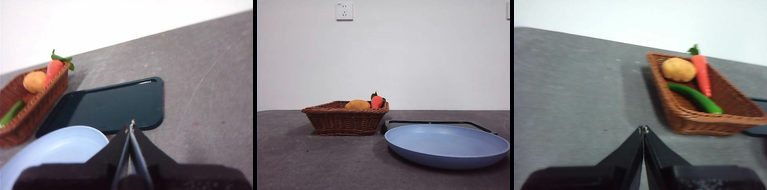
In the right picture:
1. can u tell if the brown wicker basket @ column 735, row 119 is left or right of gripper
right
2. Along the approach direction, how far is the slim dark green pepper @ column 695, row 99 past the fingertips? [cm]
24.3
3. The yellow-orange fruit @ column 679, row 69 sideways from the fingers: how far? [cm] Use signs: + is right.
9.1
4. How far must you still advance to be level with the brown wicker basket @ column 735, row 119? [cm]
14.5
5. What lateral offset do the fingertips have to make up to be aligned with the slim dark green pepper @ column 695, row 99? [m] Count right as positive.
0.113
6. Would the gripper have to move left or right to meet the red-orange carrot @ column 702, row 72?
right
